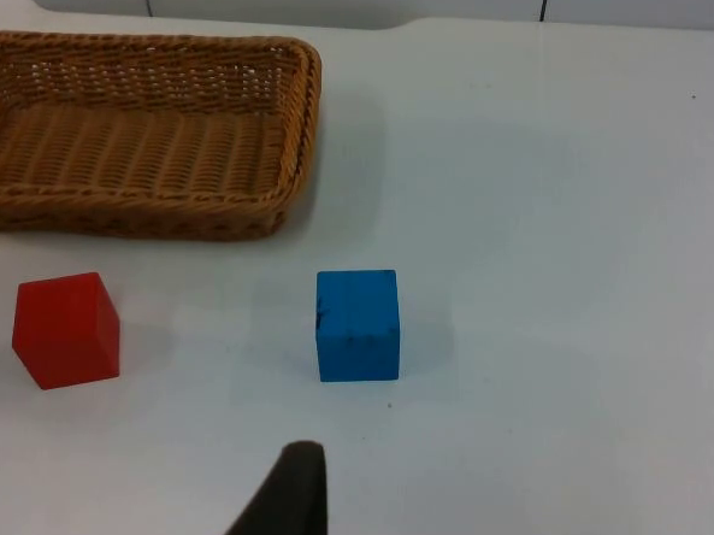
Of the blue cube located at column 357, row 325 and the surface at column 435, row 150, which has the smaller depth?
the blue cube located at column 357, row 325
